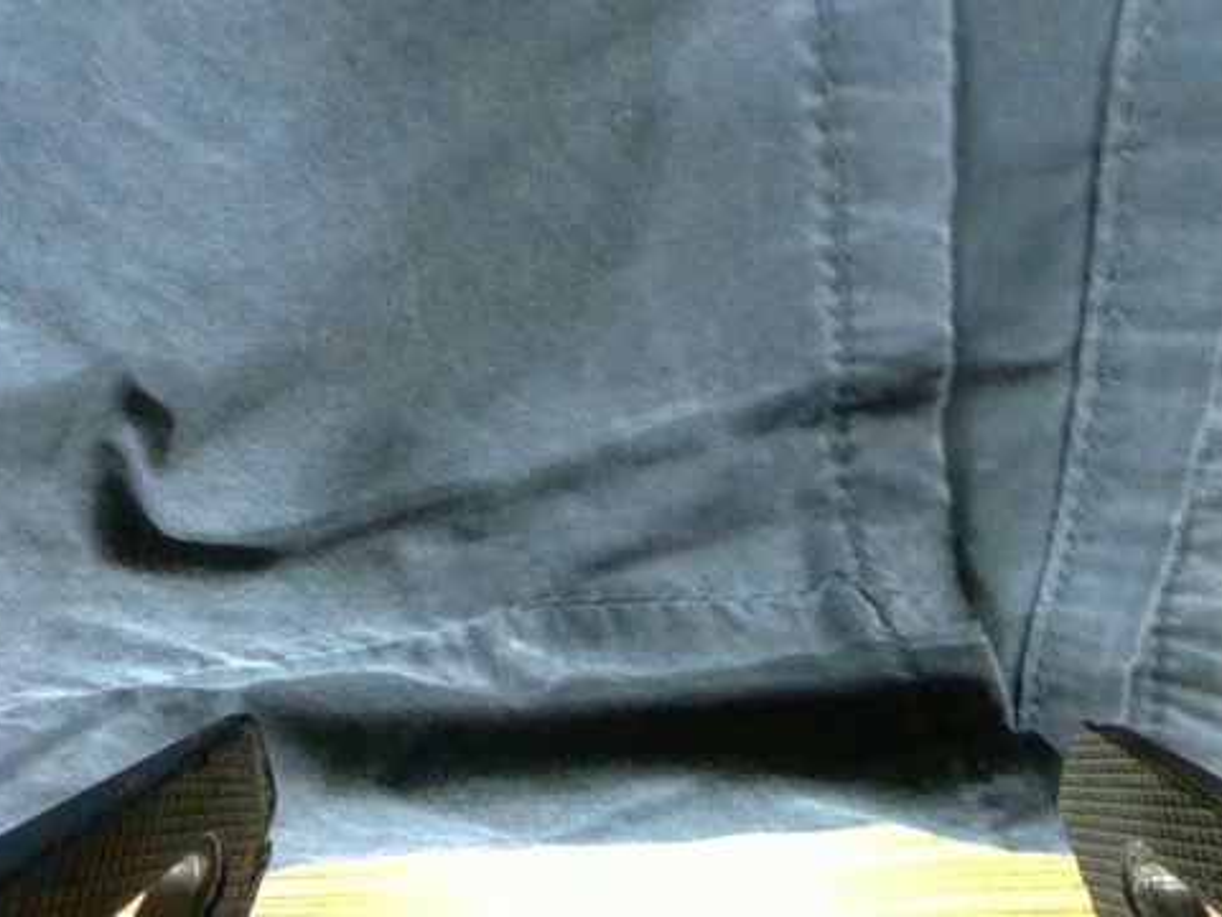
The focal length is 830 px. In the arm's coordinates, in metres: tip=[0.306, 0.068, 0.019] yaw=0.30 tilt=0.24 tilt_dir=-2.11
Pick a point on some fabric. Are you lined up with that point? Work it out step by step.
Fabric: pixel (599, 398)
Where the gripper would land: (717, 603)
Gap right in the image: about -0.017 m
Gap up in the image: about 0.030 m
Image right, in the arm's axes = (cos(yaw), sin(yaw)) = (cos(0.30), sin(0.30)) = (0.955, 0.296)
Image up, in the arm's axes = (-sin(yaw), cos(yaw)) = (-0.296, 0.955)
Move = gap right * image right + gap up * image up = -0.017 * (0.955, 0.296) + 0.030 * (-0.296, 0.955) = (-0.025, 0.024) m
New position = tip + move = (0.306, 0.068) + (-0.025, 0.024) = (0.281, 0.092) m
Distance to move = sqrt((-0.025)^2 + 0.024^2) = 0.035 m
Lined up (within 0.02 m)? 0.035 >= 0.02, so no
